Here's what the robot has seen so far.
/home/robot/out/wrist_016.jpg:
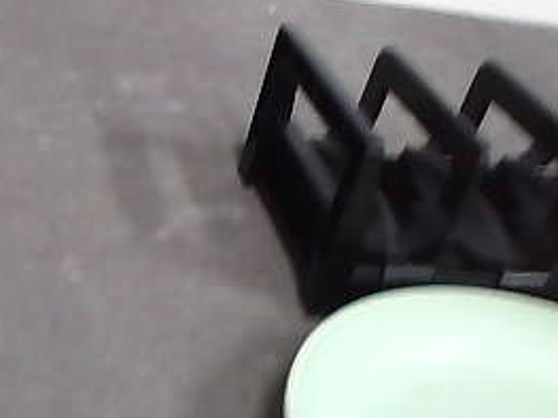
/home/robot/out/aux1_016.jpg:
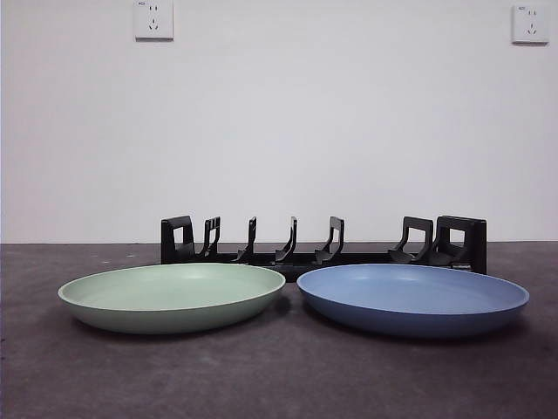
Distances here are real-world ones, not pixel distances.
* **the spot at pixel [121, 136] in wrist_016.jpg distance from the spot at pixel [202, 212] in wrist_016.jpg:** 3.0 in.
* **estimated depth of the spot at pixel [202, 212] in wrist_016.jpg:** 17.5 in.
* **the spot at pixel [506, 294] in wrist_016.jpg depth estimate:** 16.9 in.
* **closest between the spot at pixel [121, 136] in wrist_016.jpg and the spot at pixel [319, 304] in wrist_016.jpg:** The spot at pixel [319, 304] in wrist_016.jpg.
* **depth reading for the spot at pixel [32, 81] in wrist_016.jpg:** 20.4 in.
